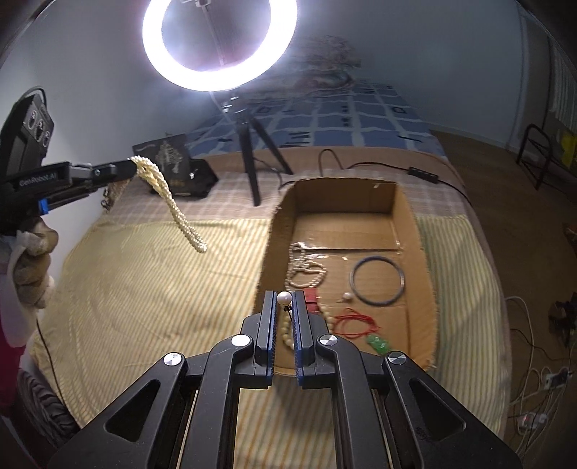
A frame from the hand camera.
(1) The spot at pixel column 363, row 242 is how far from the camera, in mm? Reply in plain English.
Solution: The range from the camera to the spot at pixel column 363, row 242 is 298 mm.
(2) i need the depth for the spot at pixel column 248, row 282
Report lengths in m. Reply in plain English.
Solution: The z-distance from the camera to the spot at pixel column 248, row 282 is 0.296 m.
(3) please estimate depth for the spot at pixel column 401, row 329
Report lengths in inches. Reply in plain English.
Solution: From where the picture was taken, the spot at pixel column 401, row 329 is about 8.2 in away.
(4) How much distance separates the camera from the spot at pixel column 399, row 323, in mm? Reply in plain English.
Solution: Along the camera's viewing axis, the spot at pixel column 399, row 323 is 215 mm out.
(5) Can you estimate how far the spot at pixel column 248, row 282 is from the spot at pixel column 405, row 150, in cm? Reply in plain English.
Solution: The estimated distance from the spot at pixel column 248, row 282 to the spot at pixel column 405, row 150 is 47.7 cm.
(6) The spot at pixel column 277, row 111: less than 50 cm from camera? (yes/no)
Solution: no
